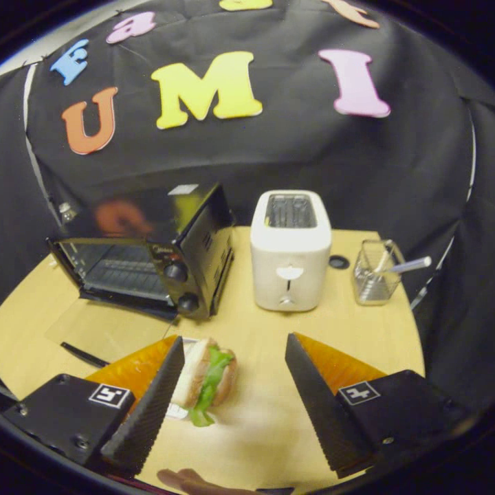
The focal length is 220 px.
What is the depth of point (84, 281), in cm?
43.6
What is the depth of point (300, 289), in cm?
32.4
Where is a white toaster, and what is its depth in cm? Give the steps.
Position in the image: (286, 286)
Opposite edges: (251, 250), (329, 250)
Apparent size = 329 − 251 = 78 px
True size ≈ 11.1 cm
Depth = focal length × true size / apparent size = 220 × 11.1 / 78 = 31.3 cm
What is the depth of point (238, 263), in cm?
50.9
